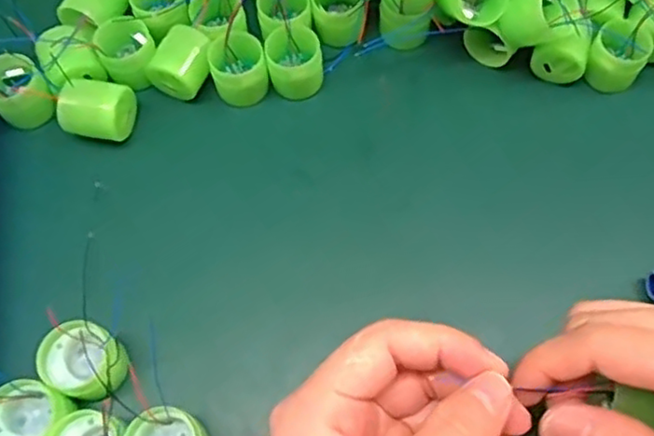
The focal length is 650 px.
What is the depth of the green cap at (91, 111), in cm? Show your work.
Opposite edges: (55, 111), (137, 111)
Real span ≈ 4.3 cm
Span in the image = 137 - 55 = 82 px
Depth = focal length × real span / span in the image = 650 × 4.3 / 82 = 34.1 cm
